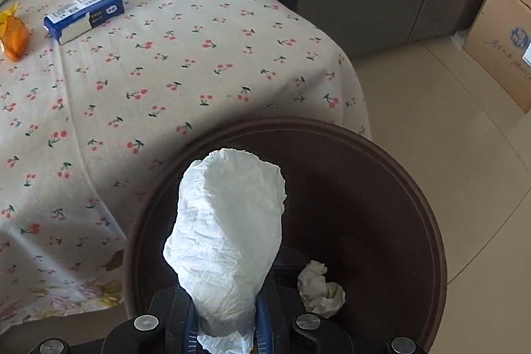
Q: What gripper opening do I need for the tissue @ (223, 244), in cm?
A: 3.6cm
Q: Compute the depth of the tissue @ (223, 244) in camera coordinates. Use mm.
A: 97mm
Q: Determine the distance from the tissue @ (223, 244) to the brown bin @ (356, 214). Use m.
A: 0.259m
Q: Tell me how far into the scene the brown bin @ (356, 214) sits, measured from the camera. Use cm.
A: 31.5cm
